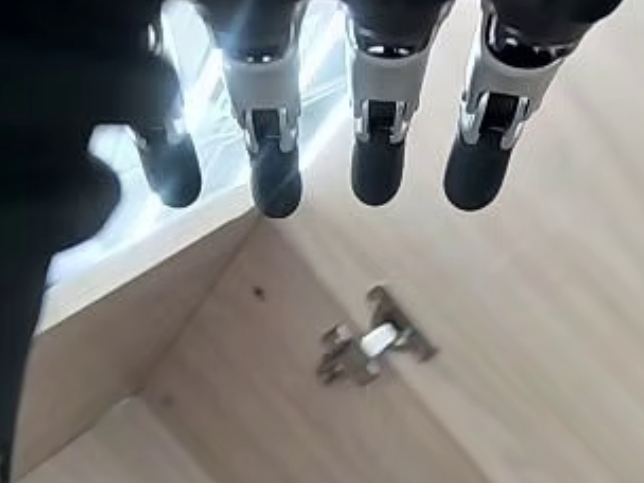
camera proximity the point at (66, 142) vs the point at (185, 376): The point at (66, 142)
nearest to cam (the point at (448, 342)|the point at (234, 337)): The point at (448, 342)
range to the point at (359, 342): 50.5 centimetres
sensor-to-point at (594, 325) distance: 42.2 centimetres
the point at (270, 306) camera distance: 53.5 centimetres
